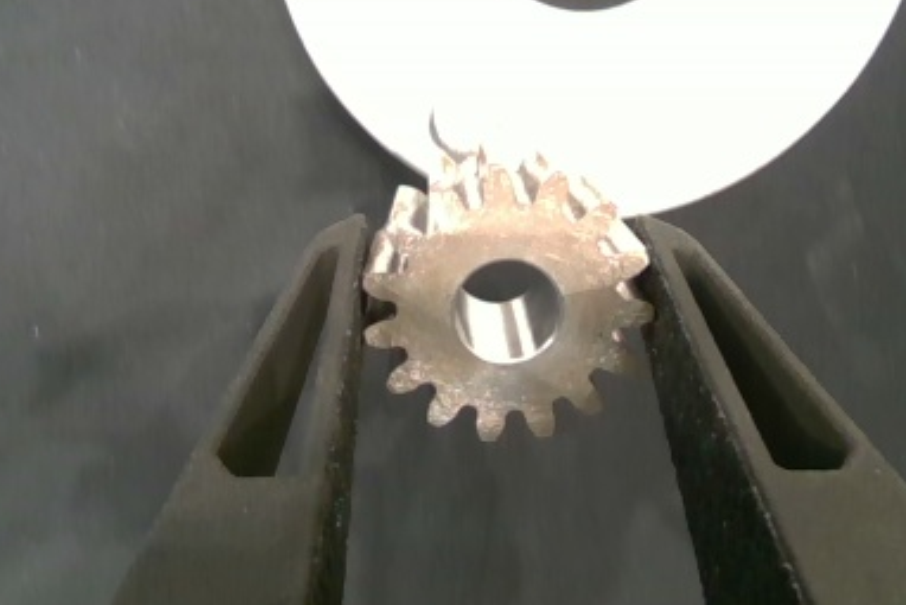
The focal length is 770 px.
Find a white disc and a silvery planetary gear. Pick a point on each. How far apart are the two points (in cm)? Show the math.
White disc: at (662, 88), depth ≈ 16.9 cm
Silvery planetary gear: at (508, 255), depth ≈ 10.4 cm
Difference across the image ≈ 5.6 cm
Depth difference = 16.9 − 10.4 = 6.5 cm
Total distance = √(difference across the image² + depth difference²) = √(5.6² + 6.5²) = 8.6 cm
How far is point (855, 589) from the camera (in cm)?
6.5
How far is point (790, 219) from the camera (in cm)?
17.8
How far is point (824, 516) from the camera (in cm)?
7.1
